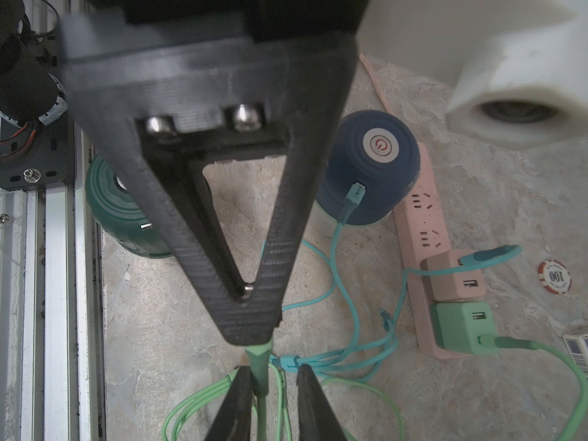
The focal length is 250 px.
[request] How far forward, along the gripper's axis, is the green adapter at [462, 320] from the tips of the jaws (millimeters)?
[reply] 101 millimeters
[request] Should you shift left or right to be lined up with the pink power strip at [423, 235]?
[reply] right
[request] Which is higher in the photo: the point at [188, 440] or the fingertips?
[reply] the fingertips
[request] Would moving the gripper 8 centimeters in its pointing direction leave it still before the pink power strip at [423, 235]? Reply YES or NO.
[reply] YES
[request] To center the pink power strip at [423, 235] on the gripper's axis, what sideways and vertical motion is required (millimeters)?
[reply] right by 167 millimeters, down by 38 millimeters
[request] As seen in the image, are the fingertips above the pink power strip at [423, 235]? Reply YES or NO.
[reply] NO
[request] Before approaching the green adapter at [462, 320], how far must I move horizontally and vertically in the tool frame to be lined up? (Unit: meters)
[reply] right by 0.164 meters, down by 0.071 meters
